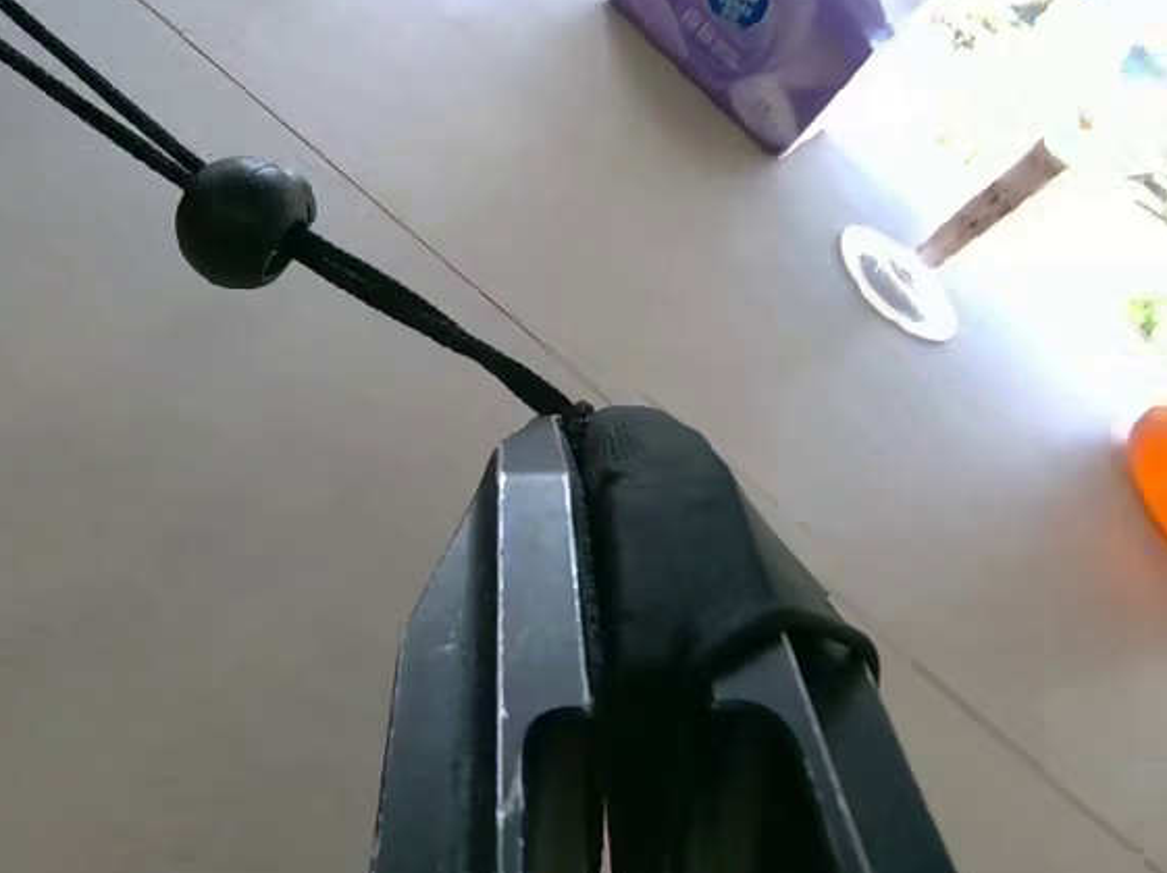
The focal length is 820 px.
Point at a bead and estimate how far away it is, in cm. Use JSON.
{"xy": [246, 221], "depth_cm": 10.1}
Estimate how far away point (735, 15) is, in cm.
34.3
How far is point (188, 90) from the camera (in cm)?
19.6
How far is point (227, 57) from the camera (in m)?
0.21
